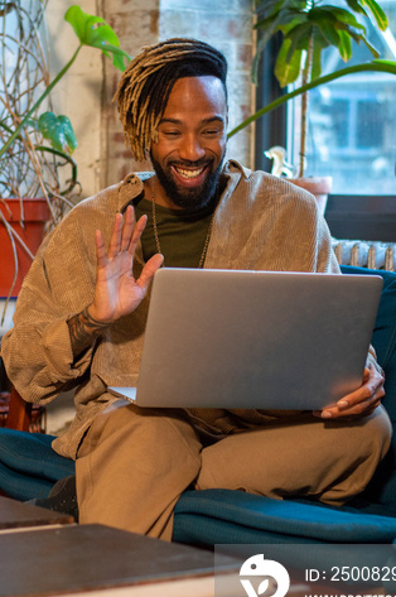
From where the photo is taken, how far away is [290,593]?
1.10 meters

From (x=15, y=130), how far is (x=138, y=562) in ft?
5.87

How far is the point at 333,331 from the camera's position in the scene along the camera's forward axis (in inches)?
66.6

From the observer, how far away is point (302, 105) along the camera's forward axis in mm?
2999

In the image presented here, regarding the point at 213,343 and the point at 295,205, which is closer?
the point at 213,343

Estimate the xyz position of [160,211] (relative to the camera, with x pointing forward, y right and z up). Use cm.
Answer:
(221, -8, 18)

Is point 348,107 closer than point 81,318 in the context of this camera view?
No

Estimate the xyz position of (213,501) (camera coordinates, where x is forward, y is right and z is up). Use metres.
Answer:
(1.79, 0.03, -0.33)

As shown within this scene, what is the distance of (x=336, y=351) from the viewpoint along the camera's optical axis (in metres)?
1.72

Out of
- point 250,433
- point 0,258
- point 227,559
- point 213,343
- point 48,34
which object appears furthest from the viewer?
point 48,34

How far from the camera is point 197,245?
2.17 metres

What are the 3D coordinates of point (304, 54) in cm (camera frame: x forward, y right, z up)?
(322, 32, 72)

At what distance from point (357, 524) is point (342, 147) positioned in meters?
1.75

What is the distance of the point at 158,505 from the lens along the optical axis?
181 cm

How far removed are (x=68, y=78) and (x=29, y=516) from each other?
2.20 meters

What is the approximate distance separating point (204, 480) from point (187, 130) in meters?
0.66

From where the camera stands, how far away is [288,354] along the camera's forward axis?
168 centimetres

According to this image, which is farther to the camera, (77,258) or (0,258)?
(0,258)

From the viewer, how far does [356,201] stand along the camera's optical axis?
10.3 feet

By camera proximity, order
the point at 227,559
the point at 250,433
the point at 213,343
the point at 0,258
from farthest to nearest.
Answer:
the point at 0,258 > the point at 250,433 > the point at 213,343 > the point at 227,559

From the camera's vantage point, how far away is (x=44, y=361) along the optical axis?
2.04m

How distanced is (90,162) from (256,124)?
1.74 feet

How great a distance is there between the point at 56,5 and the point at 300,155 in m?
0.90
